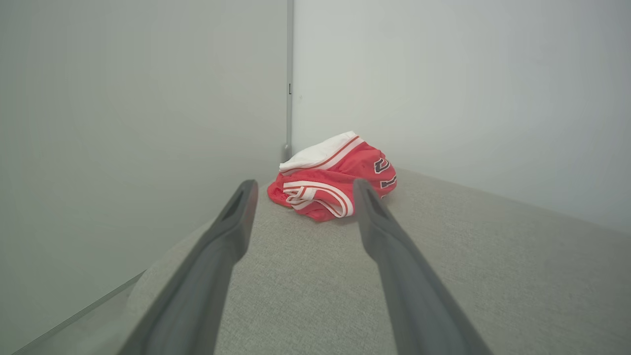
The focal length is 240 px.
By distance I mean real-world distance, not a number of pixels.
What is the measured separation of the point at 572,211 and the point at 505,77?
14.60 inches

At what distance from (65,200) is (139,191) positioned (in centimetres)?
12.6

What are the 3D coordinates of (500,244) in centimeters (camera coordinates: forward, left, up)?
(32.0, -25.4, -10.0)

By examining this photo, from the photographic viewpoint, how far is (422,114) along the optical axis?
0.68 meters

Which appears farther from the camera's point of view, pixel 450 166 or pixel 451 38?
pixel 450 166

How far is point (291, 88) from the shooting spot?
2.833 ft

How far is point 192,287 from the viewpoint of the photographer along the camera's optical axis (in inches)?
2.39

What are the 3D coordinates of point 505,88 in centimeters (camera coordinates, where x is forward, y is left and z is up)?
(55.9, -45.5, 19.6)

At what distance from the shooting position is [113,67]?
1.360 ft

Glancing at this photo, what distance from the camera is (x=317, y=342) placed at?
0.22m

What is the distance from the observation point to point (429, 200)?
16.35 inches

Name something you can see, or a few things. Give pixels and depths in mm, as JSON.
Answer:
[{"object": "garment", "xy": [335, 182], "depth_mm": 376}]

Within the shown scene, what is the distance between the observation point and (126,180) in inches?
19.16

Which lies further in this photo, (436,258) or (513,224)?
(513,224)

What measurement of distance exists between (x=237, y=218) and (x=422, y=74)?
0.70 m

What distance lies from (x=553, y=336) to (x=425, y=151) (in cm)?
55.0

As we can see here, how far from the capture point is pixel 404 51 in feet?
2.12

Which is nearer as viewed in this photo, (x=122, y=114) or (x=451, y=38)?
(x=122, y=114)
